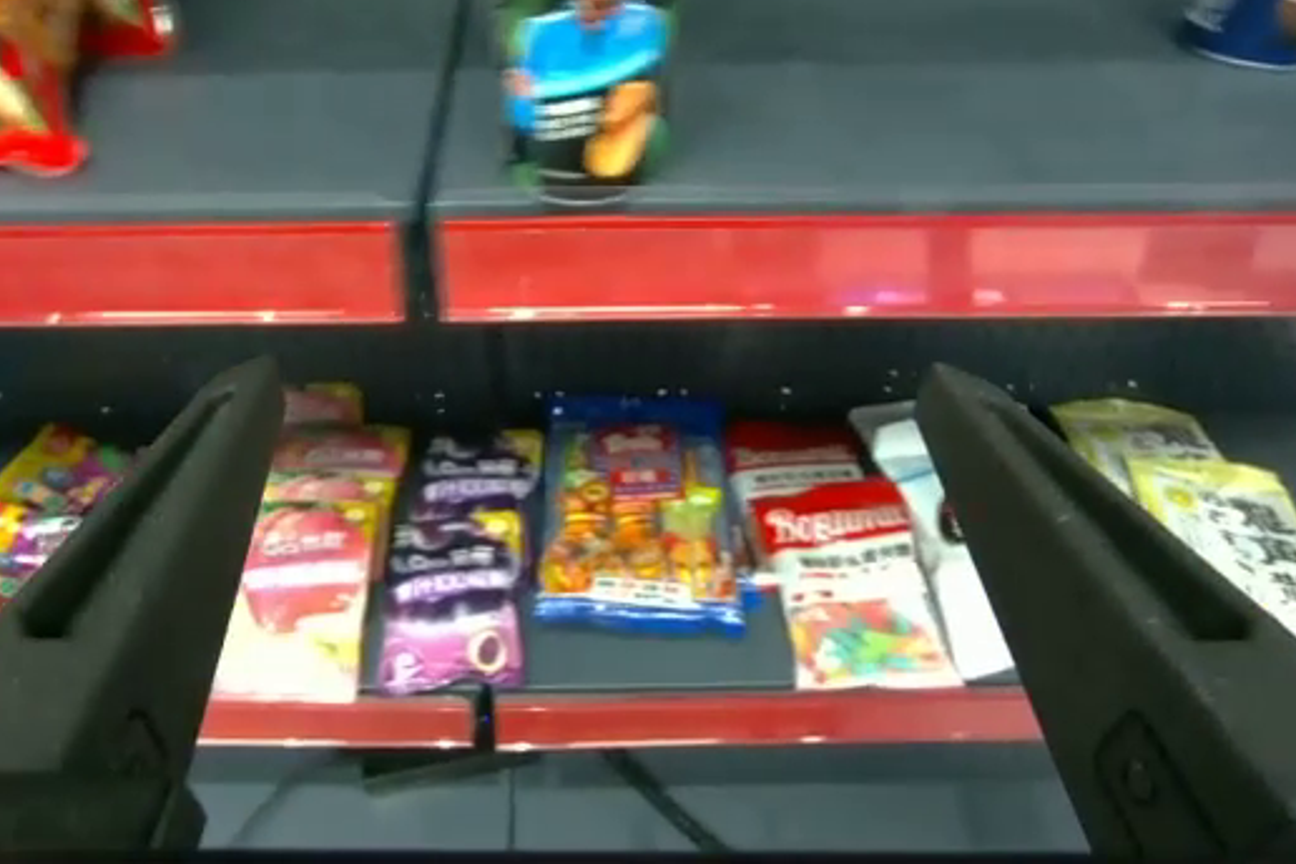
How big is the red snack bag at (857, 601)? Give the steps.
Real size ~ 16.0 cm
Edge pixels: (828, 486), (878, 684)
Size in pixels = sqrt((878 - 828)**2 + (684 - 486)**2) = 204 px
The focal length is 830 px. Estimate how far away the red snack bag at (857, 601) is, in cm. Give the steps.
Distance from the camera = focal length * real size / size in pixels = 830 * 16.0 / 204 = 65.1 cm
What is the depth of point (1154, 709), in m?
0.078
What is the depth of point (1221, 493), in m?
0.716
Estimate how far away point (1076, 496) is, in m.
0.099
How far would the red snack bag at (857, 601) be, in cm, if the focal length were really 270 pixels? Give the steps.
Distance from the camera = focal length * real size / size in pixels = 270 * 16.0 / 204 = 21.2 cm
